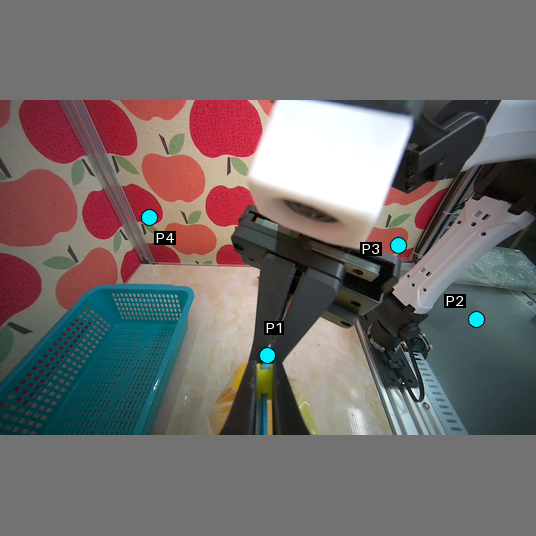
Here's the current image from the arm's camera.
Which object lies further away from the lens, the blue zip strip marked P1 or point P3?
point P3
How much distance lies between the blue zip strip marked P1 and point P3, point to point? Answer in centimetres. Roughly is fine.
76
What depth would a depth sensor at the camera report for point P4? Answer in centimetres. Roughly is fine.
66
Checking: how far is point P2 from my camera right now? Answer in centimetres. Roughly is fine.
52
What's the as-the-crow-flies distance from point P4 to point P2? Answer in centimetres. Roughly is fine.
104
